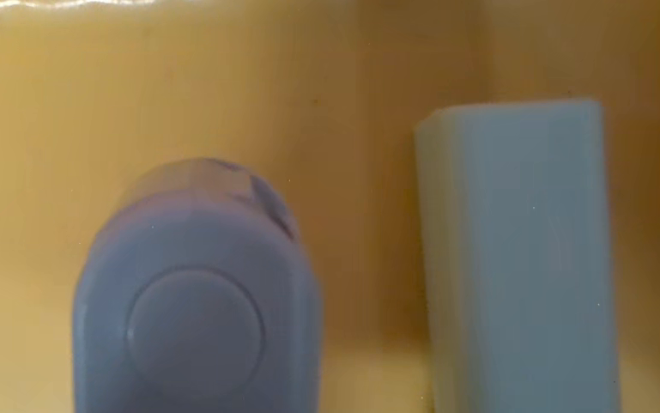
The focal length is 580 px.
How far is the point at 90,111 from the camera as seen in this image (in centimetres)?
13.7

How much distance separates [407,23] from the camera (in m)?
0.14

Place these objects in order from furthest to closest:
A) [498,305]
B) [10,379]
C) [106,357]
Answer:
[10,379], [498,305], [106,357]

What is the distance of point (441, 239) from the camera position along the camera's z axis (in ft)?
0.42

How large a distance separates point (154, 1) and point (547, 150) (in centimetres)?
9.1

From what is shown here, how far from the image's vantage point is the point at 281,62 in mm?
142

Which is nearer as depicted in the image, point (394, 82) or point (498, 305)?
point (498, 305)

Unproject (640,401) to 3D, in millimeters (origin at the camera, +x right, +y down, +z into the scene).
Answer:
(65, 39, 155)

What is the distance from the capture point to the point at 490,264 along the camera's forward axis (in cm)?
11.5

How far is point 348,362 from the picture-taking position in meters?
0.15

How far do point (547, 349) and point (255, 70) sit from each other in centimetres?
8.0

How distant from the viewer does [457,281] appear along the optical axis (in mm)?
117

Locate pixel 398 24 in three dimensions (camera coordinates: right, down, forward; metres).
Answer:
(0.015, -0.041, 0.145)

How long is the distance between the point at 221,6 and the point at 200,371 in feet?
0.31

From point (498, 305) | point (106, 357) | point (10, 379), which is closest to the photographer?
point (106, 357)

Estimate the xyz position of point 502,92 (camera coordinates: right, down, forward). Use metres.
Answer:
(0.038, -0.026, 0.149)

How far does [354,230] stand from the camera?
5.73 inches

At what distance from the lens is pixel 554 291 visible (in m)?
0.12

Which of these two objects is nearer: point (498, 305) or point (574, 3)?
point (498, 305)

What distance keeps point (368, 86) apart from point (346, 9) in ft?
0.06

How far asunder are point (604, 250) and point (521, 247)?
0.01 metres

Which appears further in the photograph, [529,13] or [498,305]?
[529,13]

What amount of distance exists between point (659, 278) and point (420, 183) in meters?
0.06
